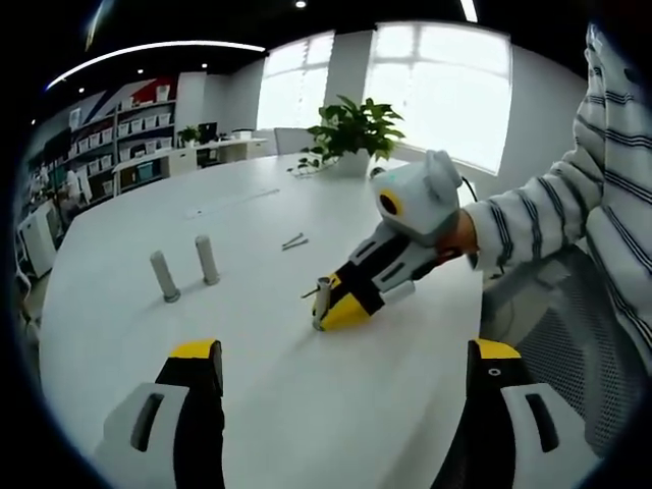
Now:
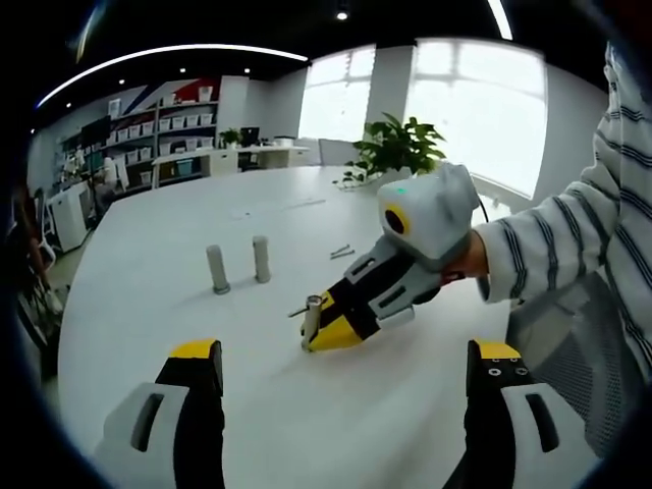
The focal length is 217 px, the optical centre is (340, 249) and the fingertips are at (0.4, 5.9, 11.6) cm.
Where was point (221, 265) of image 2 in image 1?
[167, 271]
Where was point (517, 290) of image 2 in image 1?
[502, 260]
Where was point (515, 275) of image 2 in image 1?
[502, 247]
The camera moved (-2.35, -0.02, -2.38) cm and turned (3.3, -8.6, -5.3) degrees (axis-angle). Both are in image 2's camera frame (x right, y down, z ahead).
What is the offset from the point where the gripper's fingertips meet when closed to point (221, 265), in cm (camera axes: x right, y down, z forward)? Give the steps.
Match in image 1: (167, 271)
Lens distortion: too large to triangulate
Estimated depth ≈ 24.6 cm
Right of the camera ≈ -15.2 cm
Down from the camera ≈ 2.0 cm
Offset = (right, down, depth) − fingertips = (-15.2, 2.0, 24.6) − (0.4, 5.9, 11.6) = (-15.6, -3.9, 13.0) cm
Would closing now pinch that exact spot? no
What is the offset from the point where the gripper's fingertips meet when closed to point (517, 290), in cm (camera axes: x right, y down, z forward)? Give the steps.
Match in image 1: (502, 260)
Lens distortion: too large to triangulate
Estimated depth ≈ 18.3 cm
Right of the camera ≈ 20.0 cm
Down from the camera ≈ 4.7 cm
Offset = (right, down, depth) − fingertips = (20.0, 4.7, 18.3) − (0.4, 5.9, 11.6) = (19.6, -1.2, 6.7) cm
Would closing now pinch that exact spot? no
